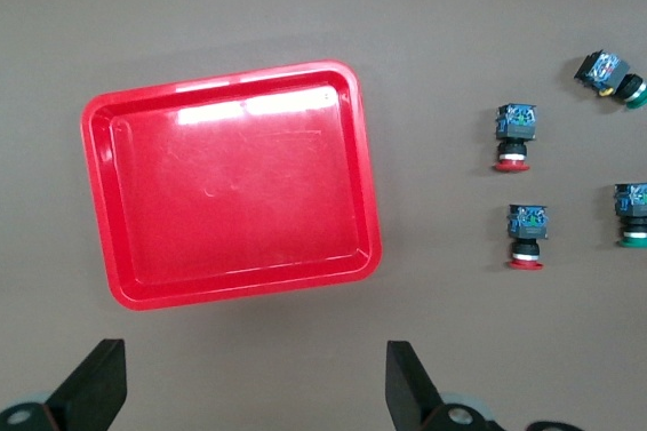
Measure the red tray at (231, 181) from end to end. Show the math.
Actual span ≈ 33.1 cm
Edge pixels: (95, 207), (369, 166)
Apparent span = √((369 - 95)² + (207 - 166)²) = 277 px
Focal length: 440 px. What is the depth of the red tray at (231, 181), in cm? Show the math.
Distance from the camera = focal length × actual span / apparent span = 440 × 33.1 / 277 = 52.6 cm
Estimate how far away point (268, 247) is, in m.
0.55
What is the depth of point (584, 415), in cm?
56.5
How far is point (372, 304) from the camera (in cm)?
55.9
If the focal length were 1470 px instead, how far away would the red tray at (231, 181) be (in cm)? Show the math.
Distance from the camera = focal length × actual span / apparent span = 1470 × 33.1 / 277 = 175.7 cm
